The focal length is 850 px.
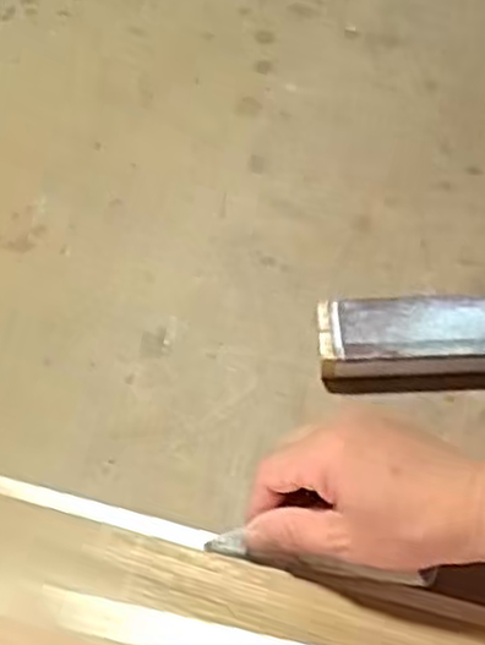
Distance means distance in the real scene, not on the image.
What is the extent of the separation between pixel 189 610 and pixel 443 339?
20.5cm

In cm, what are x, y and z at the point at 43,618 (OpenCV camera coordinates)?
(-9.5, 14.0, 42.6)

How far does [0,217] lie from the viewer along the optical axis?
58.7 centimetres

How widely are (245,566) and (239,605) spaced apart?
19mm

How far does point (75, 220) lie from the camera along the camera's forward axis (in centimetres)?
57.9

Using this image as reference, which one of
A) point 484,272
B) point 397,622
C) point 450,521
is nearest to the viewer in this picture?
point 450,521

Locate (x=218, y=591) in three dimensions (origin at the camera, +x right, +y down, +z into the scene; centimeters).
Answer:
(-1.2, 13.2, 43.8)

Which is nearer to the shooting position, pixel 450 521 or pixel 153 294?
pixel 450 521

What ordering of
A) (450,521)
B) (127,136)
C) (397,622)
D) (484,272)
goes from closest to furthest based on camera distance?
(450,521) → (397,622) → (484,272) → (127,136)

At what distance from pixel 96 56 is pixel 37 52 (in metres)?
0.046

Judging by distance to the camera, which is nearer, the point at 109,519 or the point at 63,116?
the point at 109,519

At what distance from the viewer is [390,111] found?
2.008 ft

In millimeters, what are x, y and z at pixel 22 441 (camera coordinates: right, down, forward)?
(-129, 69, 514)

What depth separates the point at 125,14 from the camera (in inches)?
25.97

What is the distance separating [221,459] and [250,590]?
0.090 metres

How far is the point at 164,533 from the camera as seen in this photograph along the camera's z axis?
456 mm

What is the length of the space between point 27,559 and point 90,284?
7.23 inches

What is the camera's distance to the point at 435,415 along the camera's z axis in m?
0.515

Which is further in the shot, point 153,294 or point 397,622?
point 153,294

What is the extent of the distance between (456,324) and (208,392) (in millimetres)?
154

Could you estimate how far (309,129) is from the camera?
1.990 ft

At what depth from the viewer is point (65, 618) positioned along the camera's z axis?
1.408 feet

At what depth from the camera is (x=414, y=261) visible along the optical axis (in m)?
0.555
